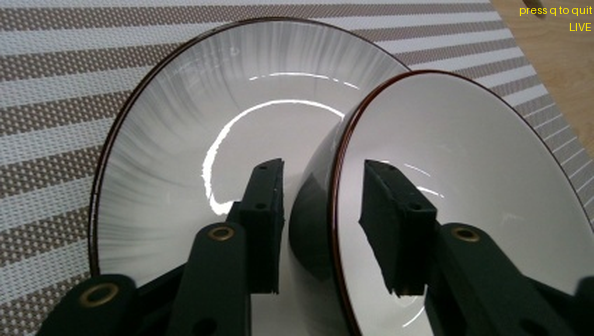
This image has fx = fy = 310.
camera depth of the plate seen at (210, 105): 0.132 metres
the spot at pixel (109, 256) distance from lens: 0.090 metres
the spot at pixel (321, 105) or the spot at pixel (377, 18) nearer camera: the spot at pixel (321, 105)
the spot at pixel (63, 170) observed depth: 0.113 metres
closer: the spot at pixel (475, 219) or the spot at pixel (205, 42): the spot at pixel (205, 42)
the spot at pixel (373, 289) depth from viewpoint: 0.149 metres
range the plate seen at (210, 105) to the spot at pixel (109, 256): 0.070 metres
